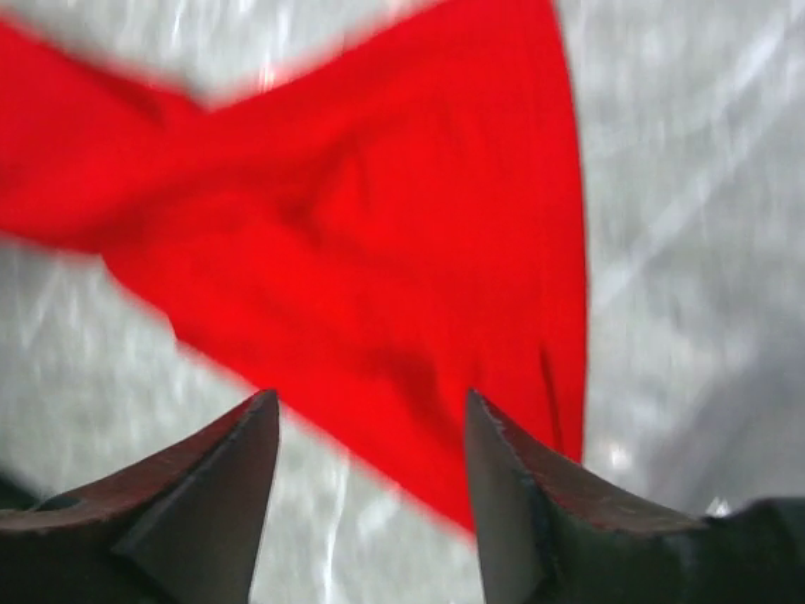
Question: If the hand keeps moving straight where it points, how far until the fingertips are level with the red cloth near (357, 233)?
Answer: 17.0 centimetres.

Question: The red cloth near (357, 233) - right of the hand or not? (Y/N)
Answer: N.

